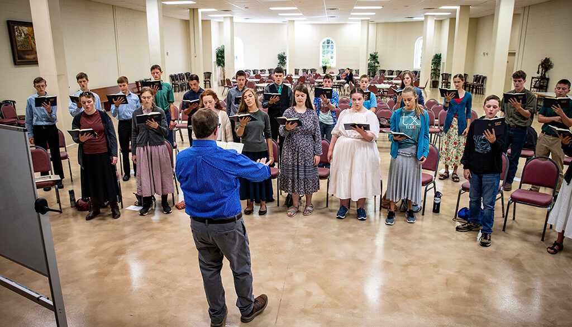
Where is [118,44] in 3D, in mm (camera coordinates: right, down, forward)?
(-6566, -4669, 16219)

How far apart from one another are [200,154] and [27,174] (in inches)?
40.5

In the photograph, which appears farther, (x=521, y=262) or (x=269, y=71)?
(x=269, y=71)

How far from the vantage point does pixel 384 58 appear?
84.9ft

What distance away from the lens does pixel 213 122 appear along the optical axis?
9.28 feet

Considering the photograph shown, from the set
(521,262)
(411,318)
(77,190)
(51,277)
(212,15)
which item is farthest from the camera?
(212,15)

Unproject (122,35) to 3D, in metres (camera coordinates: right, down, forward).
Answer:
(-6.58, -5.15, 16.64)

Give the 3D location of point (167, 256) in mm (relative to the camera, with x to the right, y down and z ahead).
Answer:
(-1262, 986, 4395)

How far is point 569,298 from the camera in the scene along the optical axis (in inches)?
142

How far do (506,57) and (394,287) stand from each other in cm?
966

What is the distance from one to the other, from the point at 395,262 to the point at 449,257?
1.96 ft

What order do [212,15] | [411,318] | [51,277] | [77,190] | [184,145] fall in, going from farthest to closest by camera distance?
[212,15], [184,145], [77,190], [411,318], [51,277]

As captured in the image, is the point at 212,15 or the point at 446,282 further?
the point at 212,15

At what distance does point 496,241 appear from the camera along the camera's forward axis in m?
4.68

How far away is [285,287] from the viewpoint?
12.5 ft

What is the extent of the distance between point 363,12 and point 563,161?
14.7 meters

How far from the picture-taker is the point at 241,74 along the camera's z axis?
664 cm

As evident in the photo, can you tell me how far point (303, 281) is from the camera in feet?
12.8

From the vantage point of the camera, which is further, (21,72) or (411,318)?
(21,72)

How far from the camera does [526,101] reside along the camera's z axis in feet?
19.7

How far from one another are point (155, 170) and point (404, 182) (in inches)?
124

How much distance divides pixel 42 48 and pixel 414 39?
21324mm

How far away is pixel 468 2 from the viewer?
1480 cm
